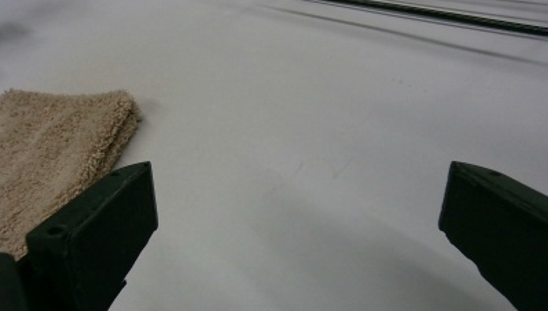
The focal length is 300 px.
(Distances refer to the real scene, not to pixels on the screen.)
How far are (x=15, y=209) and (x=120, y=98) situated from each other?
89 millimetres

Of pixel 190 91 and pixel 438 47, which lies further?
pixel 190 91

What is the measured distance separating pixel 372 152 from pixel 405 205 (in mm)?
32

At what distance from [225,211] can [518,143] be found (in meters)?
0.142

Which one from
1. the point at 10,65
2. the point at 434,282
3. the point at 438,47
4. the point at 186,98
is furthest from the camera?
the point at 10,65

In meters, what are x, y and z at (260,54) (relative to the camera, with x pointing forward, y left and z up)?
(0.226, 0.010, 0.077)

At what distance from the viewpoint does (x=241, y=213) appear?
0.485 ft

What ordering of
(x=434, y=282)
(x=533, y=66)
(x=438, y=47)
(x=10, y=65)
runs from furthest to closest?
(x=10, y=65), (x=438, y=47), (x=533, y=66), (x=434, y=282)

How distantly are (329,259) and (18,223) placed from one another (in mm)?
171

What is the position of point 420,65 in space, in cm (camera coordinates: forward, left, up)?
(18.2, -8.9, 5.5)

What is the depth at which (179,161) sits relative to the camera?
0.178 meters

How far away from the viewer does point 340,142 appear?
161mm

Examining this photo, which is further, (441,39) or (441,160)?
(441,39)

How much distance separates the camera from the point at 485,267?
0.242 ft

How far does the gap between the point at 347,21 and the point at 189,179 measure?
166 millimetres

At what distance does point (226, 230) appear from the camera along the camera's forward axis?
145 millimetres

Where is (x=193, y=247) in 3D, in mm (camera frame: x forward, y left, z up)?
(143, 39, -44)

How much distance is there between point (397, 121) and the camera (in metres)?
0.161

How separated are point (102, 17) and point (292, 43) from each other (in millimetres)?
254

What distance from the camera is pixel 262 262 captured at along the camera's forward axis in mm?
132

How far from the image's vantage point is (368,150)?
15.4cm

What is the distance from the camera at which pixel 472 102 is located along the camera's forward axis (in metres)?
0.158

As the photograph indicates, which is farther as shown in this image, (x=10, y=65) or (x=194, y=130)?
(x=10, y=65)
